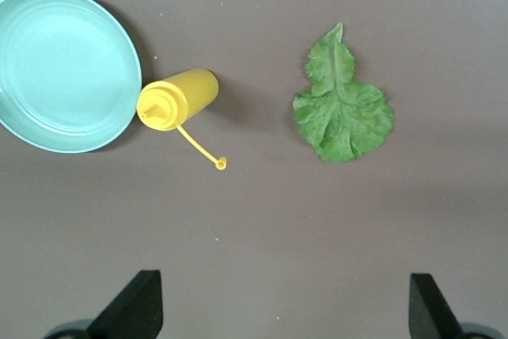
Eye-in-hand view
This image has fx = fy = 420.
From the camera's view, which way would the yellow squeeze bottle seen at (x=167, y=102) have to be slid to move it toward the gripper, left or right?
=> right
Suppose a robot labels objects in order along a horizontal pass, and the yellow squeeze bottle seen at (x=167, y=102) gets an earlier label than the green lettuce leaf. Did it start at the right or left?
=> left
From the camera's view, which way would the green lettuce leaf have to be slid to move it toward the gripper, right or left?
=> left
